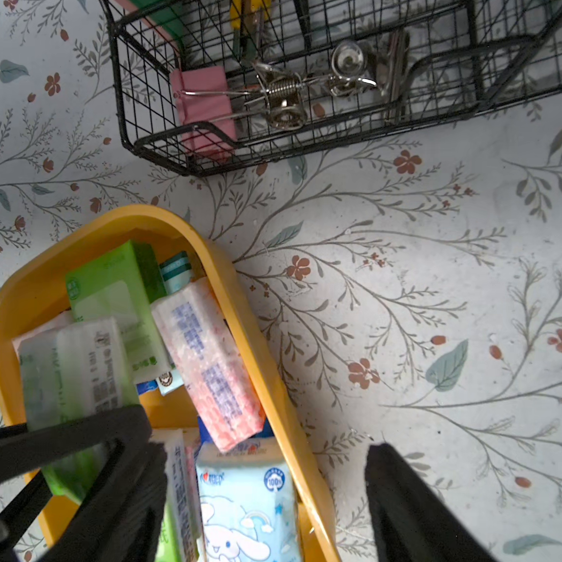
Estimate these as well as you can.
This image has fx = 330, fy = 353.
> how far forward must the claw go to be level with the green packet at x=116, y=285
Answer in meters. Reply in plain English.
The forward distance from the fingertips along the gripper's axis to the green packet at x=116, y=285 is 0.105m.
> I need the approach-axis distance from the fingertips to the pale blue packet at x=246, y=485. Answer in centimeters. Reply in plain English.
The along-axis distance from the fingertips to the pale blue packet at x=246, y=485 works out to 4.6cm.
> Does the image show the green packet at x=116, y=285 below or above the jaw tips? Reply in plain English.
The green packet at x=116, y=285 appears above the jaw tips in the image.
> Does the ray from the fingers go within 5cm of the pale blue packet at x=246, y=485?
no
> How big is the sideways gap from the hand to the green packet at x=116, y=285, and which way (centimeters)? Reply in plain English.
The sideways correction needed to align the end effector with the green packet at x=116, y=285 is 9.0cm to the left.
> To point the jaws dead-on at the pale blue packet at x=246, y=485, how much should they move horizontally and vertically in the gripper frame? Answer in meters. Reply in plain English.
The in-plane displacement from the gripper axis to the pale blue packet at x=246, y=485 amounts to 0.013m to the left and 0.082m down.
